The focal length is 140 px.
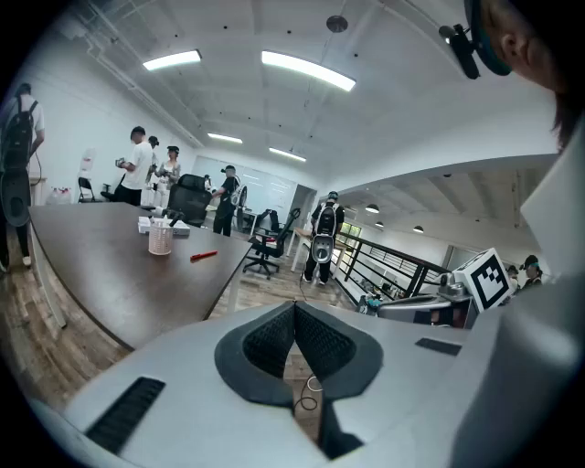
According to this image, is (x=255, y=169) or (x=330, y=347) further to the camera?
(x=255, y=169)

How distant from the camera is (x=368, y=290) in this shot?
211.5 centimetres

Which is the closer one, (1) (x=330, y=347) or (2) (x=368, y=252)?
(1) (x=330, y=347)

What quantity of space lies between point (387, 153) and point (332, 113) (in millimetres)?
1653

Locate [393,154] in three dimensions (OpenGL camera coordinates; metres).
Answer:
(1.945, 1.552, -2.141)

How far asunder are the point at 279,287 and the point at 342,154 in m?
4.581

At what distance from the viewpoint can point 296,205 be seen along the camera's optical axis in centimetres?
543.9

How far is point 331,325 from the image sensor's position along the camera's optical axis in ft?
0.216

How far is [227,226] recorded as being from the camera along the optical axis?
241.5 centimetres

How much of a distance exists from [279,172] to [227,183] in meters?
3.199

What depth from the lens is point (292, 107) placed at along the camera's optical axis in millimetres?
2835

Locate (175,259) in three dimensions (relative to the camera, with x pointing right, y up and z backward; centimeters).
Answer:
(-40.6, -8.9, -38.3)

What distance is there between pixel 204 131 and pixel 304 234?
523.4 cm

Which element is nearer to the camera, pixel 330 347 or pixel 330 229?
pixel 330 347

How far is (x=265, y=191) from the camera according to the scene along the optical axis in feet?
16.432

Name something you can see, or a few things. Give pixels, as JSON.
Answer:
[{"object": "pen holder", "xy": [161, 240]}]

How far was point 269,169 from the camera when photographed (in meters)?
4.898

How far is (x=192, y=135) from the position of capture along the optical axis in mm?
3521
